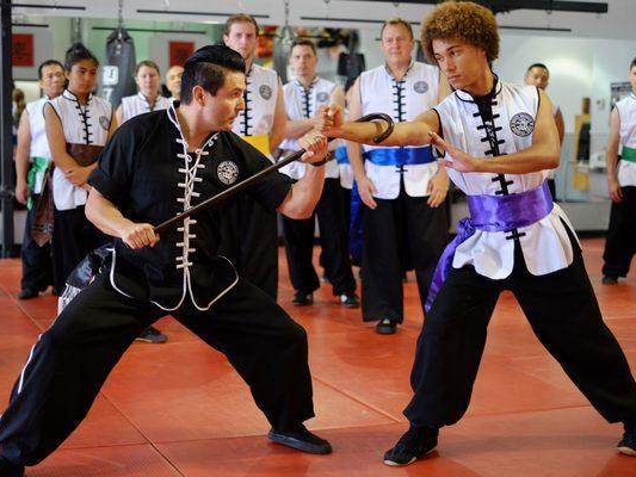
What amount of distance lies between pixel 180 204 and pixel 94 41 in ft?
21.3

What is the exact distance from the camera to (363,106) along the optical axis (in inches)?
228

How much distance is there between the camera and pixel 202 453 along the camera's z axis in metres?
3.55

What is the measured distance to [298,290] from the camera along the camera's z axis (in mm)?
6964

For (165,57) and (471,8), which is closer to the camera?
(471,8)

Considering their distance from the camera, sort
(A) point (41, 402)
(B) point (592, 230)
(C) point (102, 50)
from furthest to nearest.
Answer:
1. (B) point (592, 230)
2. (C) point (102, 50)
3. (A) point (41, 402)

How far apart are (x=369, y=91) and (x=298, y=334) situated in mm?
2596

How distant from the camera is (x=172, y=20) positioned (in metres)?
9.41

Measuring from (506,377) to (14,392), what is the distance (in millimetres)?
2352

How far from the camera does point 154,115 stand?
342 cm

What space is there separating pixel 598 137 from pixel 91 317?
352 inches

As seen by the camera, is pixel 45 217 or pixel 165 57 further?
pixel 165 57

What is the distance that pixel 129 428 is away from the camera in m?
3.85

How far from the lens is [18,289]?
24.8ft

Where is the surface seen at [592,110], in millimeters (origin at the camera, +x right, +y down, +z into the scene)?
(2942, -1375, 11295)

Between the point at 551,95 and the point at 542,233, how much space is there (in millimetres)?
7982

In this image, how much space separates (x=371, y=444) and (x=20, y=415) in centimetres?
122

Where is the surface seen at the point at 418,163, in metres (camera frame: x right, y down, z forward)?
(0.54, -0.40, 5.67)

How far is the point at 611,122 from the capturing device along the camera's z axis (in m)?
8.12

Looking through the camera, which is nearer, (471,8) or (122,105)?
(471,8)

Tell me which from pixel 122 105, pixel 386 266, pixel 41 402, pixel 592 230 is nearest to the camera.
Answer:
pixel 41 402

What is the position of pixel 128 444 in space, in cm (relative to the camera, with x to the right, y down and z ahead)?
(-66, 72, 365)
